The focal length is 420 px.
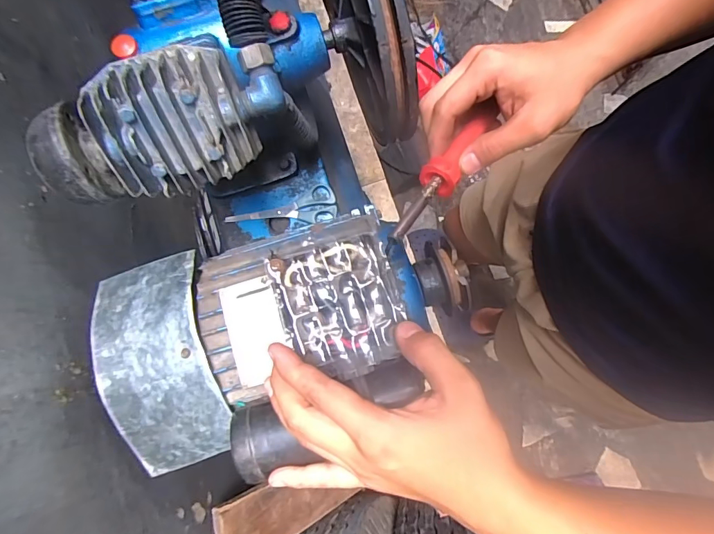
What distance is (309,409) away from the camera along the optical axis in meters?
0.275

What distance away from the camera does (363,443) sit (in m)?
0.249

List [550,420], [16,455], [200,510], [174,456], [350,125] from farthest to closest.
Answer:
[550,420] → [350,125] → [200,510] → [174,456] → [16,455]

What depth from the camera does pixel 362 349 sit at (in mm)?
299

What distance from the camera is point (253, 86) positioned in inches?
13.07

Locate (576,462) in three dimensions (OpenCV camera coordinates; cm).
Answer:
(65.9, 58.6, 125.5)

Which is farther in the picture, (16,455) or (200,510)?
(200,510)

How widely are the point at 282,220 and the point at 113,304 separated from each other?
0.253m

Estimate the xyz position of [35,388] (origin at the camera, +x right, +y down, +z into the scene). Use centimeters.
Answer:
(-22.4, 8.5, 30.0)

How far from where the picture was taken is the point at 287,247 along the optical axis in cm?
37.9

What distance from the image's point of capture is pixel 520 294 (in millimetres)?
537

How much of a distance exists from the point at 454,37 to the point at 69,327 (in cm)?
144.7

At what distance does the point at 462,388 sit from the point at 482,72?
223 mm

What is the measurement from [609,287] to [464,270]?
0.124 meters

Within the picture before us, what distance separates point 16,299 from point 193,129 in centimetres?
17.8

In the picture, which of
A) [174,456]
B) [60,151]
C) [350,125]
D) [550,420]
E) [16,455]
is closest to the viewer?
[16,455]

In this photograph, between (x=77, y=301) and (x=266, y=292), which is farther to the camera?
(x=77, y=301)

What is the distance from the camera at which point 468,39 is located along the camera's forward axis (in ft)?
4.577

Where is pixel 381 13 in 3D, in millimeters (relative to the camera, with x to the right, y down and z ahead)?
(22, -219, 360)

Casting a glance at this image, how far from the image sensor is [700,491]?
3.931 ft

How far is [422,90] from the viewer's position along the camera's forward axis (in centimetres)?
126.4

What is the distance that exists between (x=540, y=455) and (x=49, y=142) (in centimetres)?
140.4

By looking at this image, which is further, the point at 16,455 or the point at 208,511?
the point at 208,511
